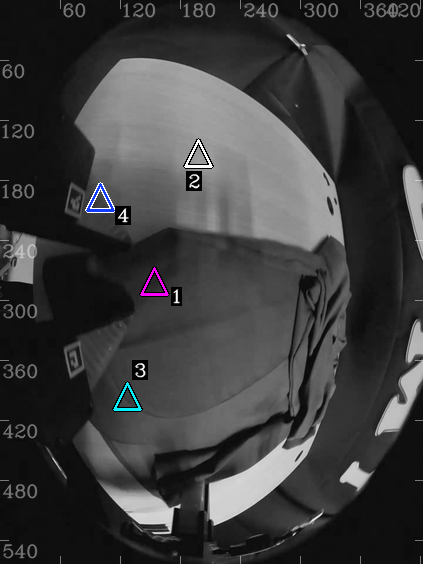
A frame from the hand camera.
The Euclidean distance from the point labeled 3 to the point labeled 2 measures 233mm.
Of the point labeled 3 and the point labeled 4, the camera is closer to the point labeled 4.
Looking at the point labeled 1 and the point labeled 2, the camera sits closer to the point labeled 1.
